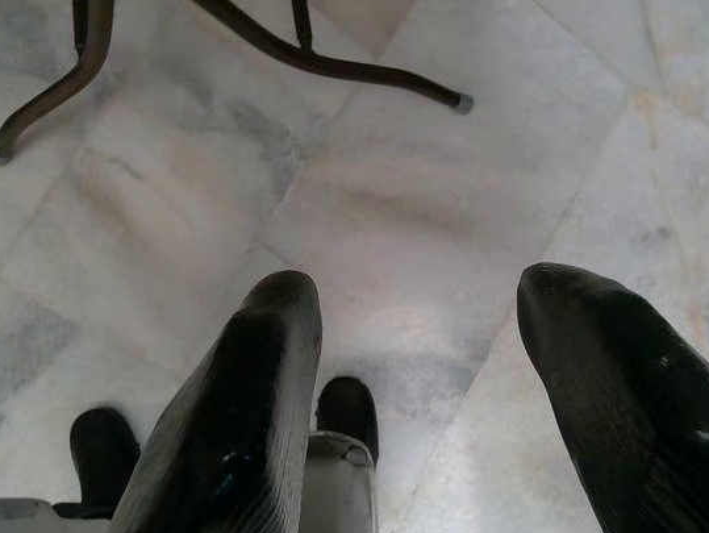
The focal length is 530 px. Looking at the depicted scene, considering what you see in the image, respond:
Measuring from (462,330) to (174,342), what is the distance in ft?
1.172

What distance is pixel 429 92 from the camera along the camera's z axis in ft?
2.129

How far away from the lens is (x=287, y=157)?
699mm

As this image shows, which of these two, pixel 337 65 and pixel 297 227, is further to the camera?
pixel 297 227

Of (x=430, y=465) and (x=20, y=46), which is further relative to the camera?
(x=20, y=46)

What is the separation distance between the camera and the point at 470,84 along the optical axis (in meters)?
0.717

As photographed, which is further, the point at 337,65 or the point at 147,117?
the point at 147,117

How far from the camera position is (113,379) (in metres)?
0.656

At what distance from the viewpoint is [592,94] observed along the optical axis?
0.717 meters

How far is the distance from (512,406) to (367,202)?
310 mm

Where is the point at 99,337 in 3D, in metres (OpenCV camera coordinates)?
(-0.317, 0.088, 0.665)

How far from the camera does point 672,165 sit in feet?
2.300

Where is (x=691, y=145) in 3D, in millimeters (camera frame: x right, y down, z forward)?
(461, -166, 706)

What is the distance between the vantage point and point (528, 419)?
0.641m

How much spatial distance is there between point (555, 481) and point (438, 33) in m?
0.603

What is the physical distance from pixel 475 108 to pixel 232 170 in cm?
33.8

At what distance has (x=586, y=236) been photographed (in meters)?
0.682
